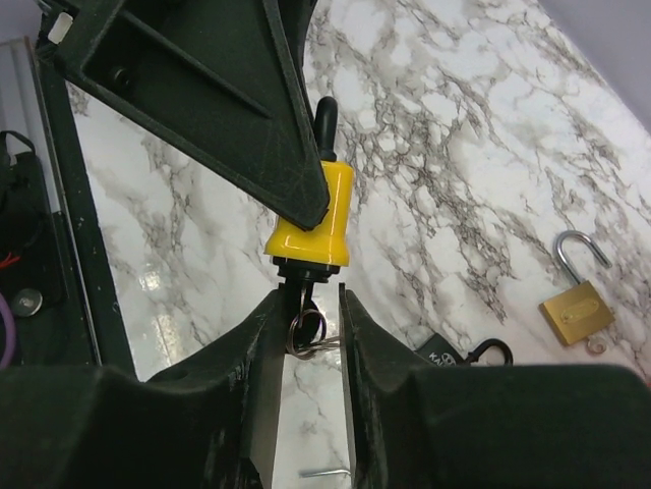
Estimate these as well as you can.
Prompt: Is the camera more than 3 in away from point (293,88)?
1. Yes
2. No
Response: 1

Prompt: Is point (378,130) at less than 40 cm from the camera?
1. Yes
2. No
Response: 2

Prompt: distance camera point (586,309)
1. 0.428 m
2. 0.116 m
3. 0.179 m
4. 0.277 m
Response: 1

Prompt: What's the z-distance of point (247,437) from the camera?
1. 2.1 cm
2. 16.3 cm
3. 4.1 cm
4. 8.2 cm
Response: 4

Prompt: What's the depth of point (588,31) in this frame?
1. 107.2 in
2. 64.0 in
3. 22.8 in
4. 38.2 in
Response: 3

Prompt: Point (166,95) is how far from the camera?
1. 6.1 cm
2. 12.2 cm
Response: 2

